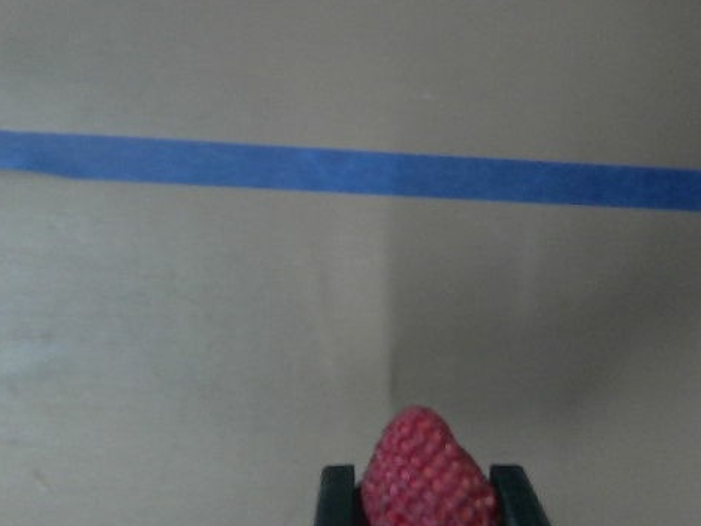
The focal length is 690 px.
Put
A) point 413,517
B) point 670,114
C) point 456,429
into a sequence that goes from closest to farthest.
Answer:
point 413,517, point 670,114, point 456,429

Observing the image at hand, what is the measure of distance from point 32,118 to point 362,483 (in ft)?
0.346

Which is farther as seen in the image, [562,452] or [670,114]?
[562,452]

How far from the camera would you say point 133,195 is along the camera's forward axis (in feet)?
0.518

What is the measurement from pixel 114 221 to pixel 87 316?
24 millimetres

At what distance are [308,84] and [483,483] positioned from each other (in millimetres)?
91

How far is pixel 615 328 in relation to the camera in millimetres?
171

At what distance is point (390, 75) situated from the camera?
152 mm

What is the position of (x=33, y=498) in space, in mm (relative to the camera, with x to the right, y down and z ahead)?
(-81, 60, 180)

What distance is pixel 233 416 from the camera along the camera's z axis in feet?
0.573

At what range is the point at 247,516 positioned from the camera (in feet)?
0.601

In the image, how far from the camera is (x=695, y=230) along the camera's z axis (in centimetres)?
16.4

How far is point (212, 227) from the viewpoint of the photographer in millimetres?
161

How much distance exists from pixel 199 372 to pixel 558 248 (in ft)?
0.301

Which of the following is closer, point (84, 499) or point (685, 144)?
point (685, 144)

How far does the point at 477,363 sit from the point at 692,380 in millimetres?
56

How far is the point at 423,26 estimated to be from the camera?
149 mm

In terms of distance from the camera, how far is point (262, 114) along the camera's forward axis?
154mm

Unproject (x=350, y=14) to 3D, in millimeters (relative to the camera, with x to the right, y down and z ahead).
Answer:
(0, -53, 148)

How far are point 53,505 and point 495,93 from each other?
150 mm

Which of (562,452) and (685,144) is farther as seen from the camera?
(562,452)

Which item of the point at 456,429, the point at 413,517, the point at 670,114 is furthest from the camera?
the point at 456,429

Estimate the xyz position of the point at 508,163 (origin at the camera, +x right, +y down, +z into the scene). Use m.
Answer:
(0.036, -0.023, 0.158)
